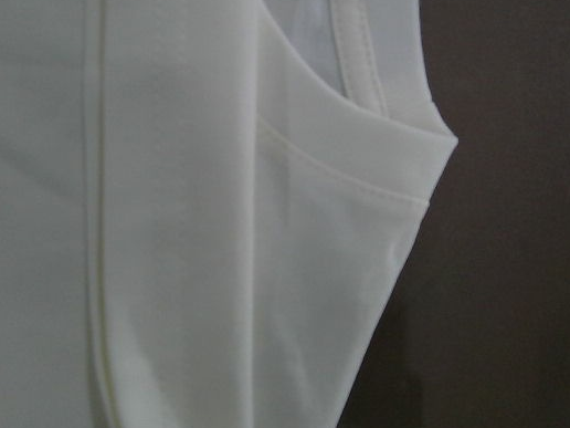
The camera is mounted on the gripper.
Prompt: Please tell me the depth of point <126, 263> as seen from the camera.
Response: 0.135 m

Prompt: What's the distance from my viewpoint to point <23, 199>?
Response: 0.128 m

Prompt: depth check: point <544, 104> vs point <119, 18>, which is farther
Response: point <544, 104>

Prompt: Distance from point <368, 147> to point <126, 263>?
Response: 0.076 m

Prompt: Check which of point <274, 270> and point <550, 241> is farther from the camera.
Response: point <550, 241>

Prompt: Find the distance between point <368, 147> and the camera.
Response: 0.152 m

